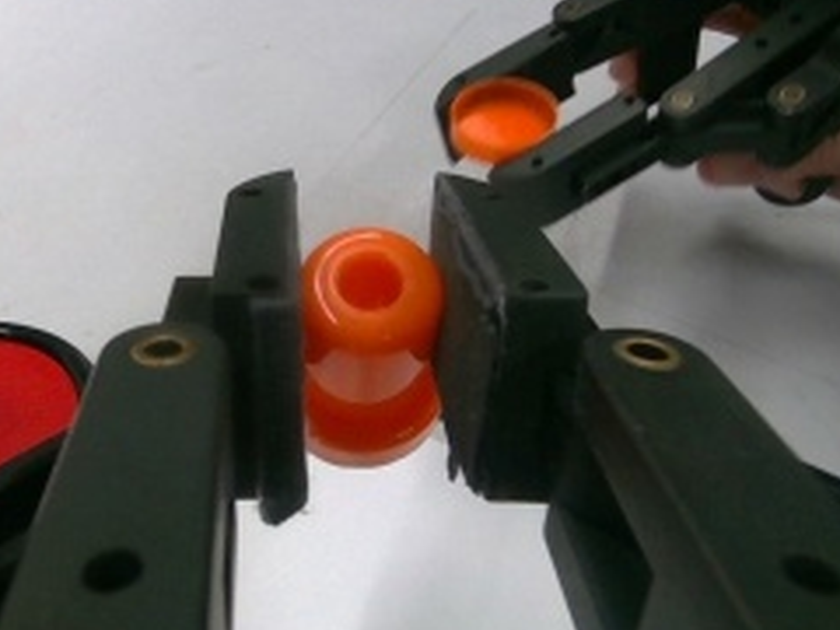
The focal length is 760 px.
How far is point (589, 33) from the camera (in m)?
0.207
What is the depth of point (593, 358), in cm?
7.6
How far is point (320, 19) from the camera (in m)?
0.390
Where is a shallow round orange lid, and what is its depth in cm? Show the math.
Location: (505, 110)
Edges: (449, 120), (558, 120)
Apparent size = 558 − 449 = 109 px
Actual size ≈ 2.7 cm
Distance from the camera = focal length × actual size / apparent size = 760 × 2.7 / 109 = 18.8 cm
